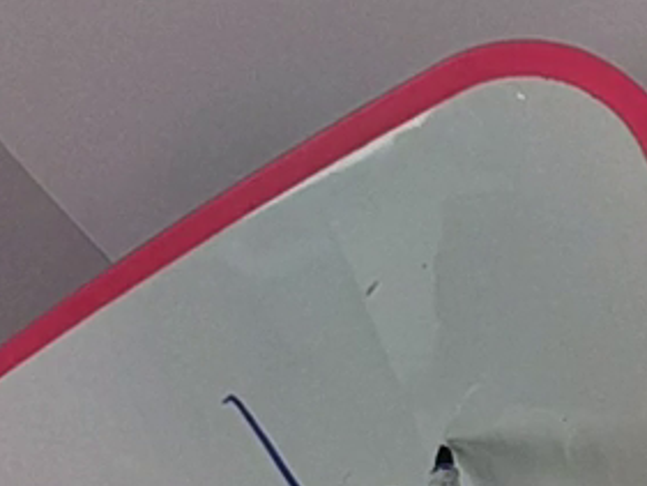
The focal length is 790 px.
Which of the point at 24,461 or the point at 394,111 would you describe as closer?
the point at 394,111

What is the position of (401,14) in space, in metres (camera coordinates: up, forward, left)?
(0.146, 0.494, -0.047)

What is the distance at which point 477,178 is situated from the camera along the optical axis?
0.438 feet

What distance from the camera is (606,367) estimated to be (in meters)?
0.134

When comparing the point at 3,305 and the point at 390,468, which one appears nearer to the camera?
the point at 390,468

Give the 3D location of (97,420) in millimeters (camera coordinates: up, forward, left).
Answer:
(-39, 173, 52)

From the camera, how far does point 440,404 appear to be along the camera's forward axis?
0.146 metres

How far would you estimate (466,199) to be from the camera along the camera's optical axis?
13.5 centimetres

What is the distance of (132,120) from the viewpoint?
0.710 m

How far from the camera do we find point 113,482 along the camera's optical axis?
176mm

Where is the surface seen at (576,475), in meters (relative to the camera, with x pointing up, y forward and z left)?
(-0.044, 0.141, -0.048)

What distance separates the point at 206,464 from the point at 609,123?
0.352ft

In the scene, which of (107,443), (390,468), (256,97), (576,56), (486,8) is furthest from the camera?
(256,97)

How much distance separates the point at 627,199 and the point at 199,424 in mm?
97

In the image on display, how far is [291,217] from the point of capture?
0.478 feet

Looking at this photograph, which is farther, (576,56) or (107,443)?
(107,443)

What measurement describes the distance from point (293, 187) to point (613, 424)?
0.241ft

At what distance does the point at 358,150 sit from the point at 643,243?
0.052 meters

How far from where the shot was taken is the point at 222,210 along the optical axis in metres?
0.149

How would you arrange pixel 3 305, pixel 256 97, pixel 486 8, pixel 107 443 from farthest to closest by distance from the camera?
pixel 3 305
pixel 256 97
pixel 486 8
pixel 107 443

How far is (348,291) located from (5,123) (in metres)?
0.775

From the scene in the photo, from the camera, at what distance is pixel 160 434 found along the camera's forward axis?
168 mm
